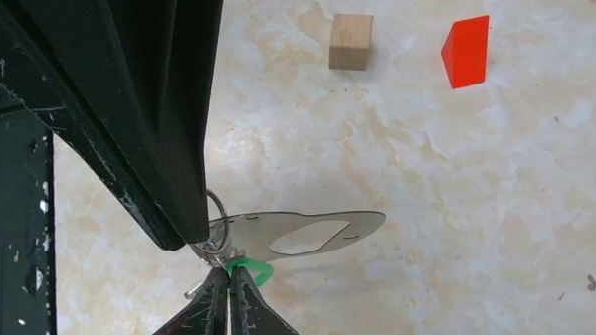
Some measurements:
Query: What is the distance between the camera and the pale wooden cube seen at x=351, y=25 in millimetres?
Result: 326 mm
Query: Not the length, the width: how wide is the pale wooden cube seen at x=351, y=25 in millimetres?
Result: 29 mm
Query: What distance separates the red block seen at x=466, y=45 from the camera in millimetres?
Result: 315 mm
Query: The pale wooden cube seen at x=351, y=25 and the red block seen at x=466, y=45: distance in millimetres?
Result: 85 mm
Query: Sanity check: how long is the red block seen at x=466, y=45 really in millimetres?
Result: 47 mm
